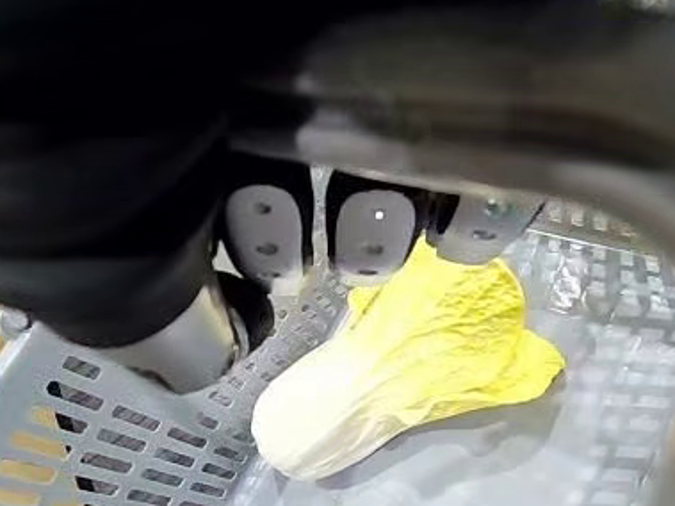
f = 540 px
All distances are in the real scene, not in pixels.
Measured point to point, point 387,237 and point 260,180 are 2.8 centimeters apart.
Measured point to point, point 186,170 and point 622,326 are 29.8 centimeters apart.
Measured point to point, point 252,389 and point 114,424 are 8.7 centimeters apart.
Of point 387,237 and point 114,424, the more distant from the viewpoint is point 114,424.
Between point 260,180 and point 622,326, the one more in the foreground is point 260,180.
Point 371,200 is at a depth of 9.0 centimeters.
